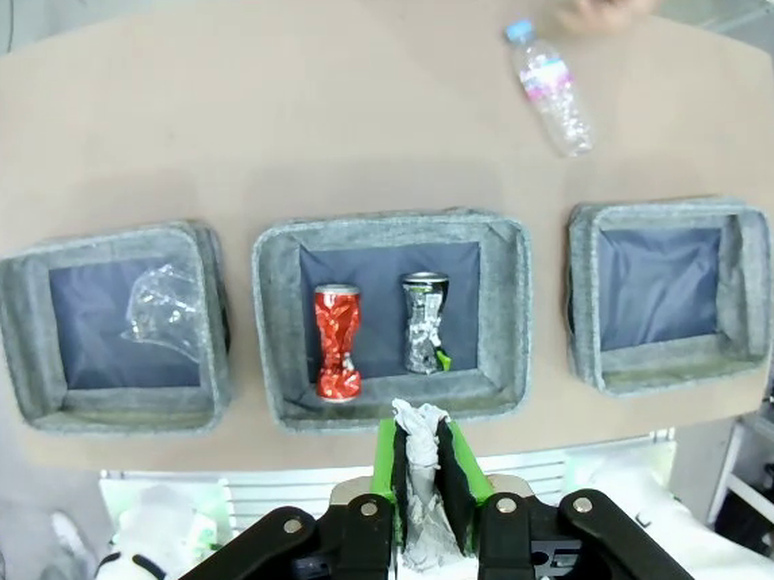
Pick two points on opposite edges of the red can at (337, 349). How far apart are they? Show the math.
Physical size ≈ 12.9 cm
Edge pixels: (336, 285), (338, 402)
Size in pixels = sqrt((338 - 336)^2 + (402 - 285)^2) = 117 px
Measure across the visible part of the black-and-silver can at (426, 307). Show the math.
Physical size ≈ 11.3 cm
Edge pixels: (425, 271), (428, 372)
Size in pixels = sqrt((428 - 425)^2 + (372 - 271)^2) = 101 px
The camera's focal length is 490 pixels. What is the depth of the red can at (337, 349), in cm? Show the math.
Distance from the camera = focal length * physical size / size in pixels = 490 * 12.9 / 117 = 54.0 cm
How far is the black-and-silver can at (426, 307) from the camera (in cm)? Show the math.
Distance from the camera = focal length * physical size / size in pixels = 490 * 11.3 / 101 = 54.8 cm
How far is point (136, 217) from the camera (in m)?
0.519
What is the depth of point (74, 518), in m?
1.570
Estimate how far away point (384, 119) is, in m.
0.523
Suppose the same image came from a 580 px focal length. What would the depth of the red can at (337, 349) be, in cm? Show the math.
Distance from the camera = focal length * physical size / size in pixels = 580 * 12.9 / 117 = 63.9 cm
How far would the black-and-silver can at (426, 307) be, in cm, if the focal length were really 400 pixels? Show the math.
Distance from the camera = focal length * physical size / size in pixels = 400 * 11.3 / 101 = 44.8 cm
